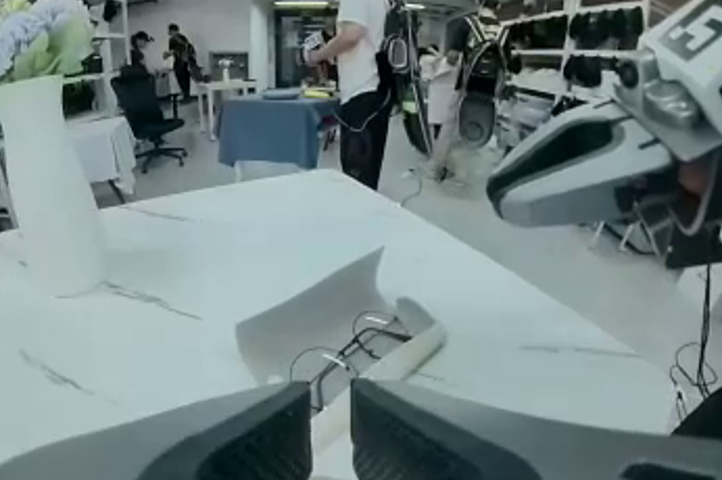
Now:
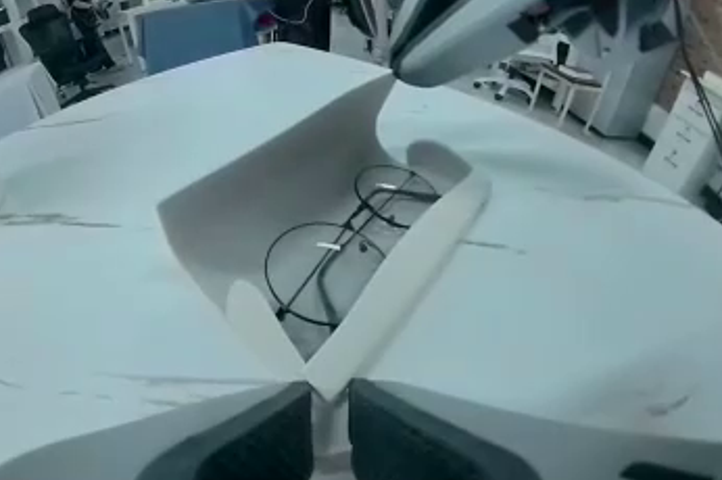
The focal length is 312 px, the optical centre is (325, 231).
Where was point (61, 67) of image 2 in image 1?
[141, 124]
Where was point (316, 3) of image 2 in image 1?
[377, 117]
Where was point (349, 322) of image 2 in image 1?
[328, 408]
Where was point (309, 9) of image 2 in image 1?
[370, 121]
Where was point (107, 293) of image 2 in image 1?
[192, 361]
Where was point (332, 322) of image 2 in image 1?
[321, 407]
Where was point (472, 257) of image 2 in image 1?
[417, 383]
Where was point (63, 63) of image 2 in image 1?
[144, 121]
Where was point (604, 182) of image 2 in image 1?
[551, 336]
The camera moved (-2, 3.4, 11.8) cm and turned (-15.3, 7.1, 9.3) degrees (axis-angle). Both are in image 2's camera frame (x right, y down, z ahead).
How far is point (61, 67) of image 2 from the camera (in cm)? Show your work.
Same point in image 1: (141, 124)
Lens distortion: too large to triangulate
Depth by eye ≈ 223.5 cm
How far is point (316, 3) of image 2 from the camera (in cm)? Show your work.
Same point in image 1: (377, 117)
Lens distortion: too large to triangulate
Depth by eye ≈ 126.1 cm
